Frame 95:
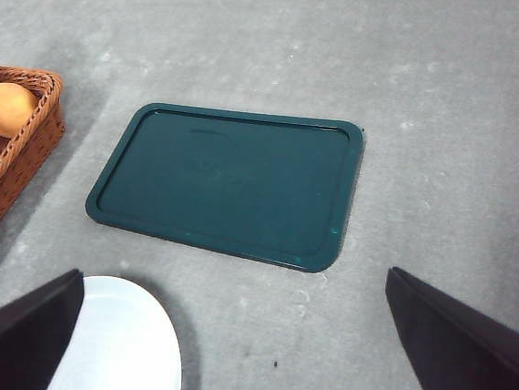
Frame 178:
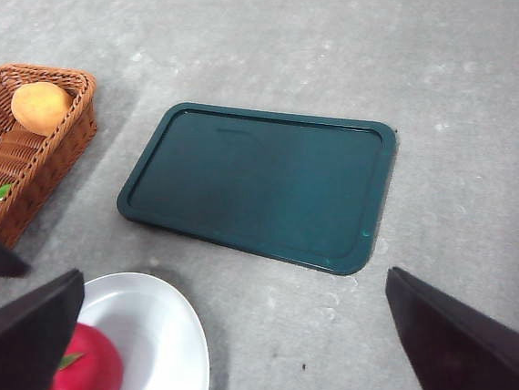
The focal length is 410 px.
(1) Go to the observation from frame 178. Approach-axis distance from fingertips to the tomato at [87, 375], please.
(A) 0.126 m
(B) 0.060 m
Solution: (A)
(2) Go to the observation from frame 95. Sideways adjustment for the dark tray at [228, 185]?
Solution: left 0.007 m
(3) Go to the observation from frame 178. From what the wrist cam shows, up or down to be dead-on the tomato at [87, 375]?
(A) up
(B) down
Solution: (B)
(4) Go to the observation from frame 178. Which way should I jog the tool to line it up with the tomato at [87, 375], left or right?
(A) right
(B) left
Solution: (B)
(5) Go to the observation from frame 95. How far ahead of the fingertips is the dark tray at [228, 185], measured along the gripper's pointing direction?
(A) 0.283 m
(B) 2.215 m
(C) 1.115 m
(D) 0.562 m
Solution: (A)
